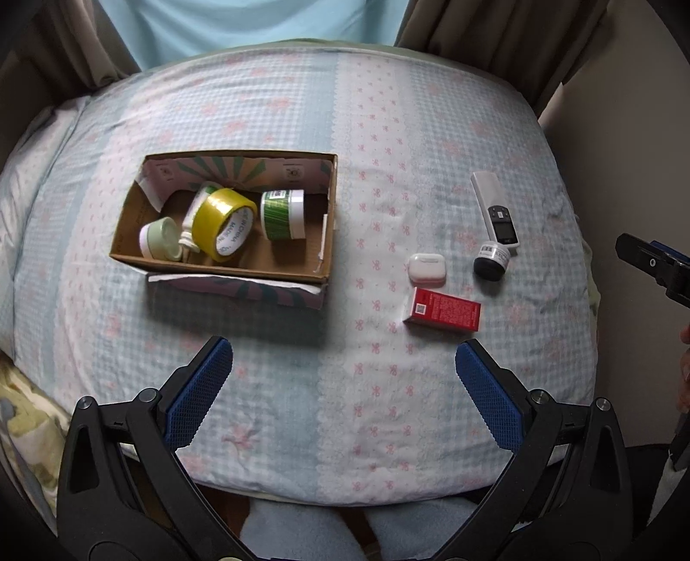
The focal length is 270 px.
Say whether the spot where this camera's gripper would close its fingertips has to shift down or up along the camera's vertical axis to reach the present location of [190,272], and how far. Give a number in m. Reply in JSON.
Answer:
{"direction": "up", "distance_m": 0.025}

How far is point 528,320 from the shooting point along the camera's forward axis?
1.215ft

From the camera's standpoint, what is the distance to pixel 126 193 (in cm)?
39.3

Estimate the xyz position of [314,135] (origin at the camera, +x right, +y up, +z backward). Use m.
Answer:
(-0.058, 0.239, -0.451)

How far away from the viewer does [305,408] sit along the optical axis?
31.7cm

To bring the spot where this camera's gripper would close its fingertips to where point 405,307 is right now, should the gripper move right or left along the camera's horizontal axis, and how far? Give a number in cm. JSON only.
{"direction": "right", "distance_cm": 8.6}

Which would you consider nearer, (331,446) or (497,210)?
(331,446)

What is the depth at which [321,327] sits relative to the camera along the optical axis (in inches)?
14.03

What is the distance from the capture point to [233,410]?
30.5 centimetres

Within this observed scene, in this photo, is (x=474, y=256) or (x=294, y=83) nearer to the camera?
(x=474, y=256)

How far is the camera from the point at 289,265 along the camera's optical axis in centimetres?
37.7

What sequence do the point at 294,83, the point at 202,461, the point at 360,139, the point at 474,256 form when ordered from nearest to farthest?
1. the point at 202,461
2. the point at 474,256
3. the point at 360,139
4. the point at 294,83

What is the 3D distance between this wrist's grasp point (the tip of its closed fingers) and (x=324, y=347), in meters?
0.232

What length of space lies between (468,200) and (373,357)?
12.31 inches

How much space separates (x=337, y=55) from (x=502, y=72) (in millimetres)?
592

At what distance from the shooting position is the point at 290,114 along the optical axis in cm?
46.4

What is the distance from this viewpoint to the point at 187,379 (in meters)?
0.080

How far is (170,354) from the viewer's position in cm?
31.9

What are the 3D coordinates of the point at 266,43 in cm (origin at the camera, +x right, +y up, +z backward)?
(-23.5, 65.5, -56.0)

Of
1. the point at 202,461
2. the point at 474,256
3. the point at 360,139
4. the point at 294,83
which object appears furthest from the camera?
the point at 294,83

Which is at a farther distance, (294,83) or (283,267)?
(294,83)

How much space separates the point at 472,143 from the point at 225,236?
1.660 ft

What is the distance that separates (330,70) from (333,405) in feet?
2.247

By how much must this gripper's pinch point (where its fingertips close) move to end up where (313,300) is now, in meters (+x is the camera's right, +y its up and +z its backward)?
(-0.041, -0.011, -0.204)

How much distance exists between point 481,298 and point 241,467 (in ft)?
1.473

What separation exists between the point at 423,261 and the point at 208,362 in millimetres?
339

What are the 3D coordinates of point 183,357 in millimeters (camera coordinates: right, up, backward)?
(-238, -138, -321)
